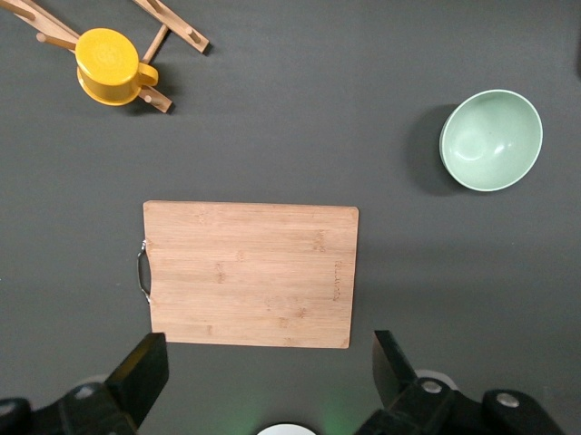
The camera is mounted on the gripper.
<question>The point at (299,413) or the point at (406,150), which one's closer?</question>
<answer>point at (406,150)</answer>
<question>Can you tell if the point at (123,50) is closer to the camera than the point at (161,90)? Return a boolean.</question>
<answer>true</answer>
<question>Please report the distance between the lens and the point at (566,171). Answer in centimeters. Leave out the unit.</question>
<answer>53.1</answer>
<question>What is the depth value of the point at (223,164)? Answer in centimeters. Leave out the unit.</question>
<answer>53.7</answer>
<question>Can you measure the point at (299,413) to the point at (223,164)? Answer in centimeters. Leave out the unit.</question>
<answer>45.5</answer>
<question>how far is it the point at (566,171) to the point at (24,352)
Answer in centimeters. Leave out the unit.</question>
<answer>93.9</answer>
<question>Say whether the point at (24,352) is located less than 40 cm from the camera that shot this. Return a boolean.</question>
<answer>false</answer>
<question>How far does the point at (406,150) sit from the point at (161,90)? Answer in centimeters. Leave out the unit.</question>
<answer>37.6</answer>
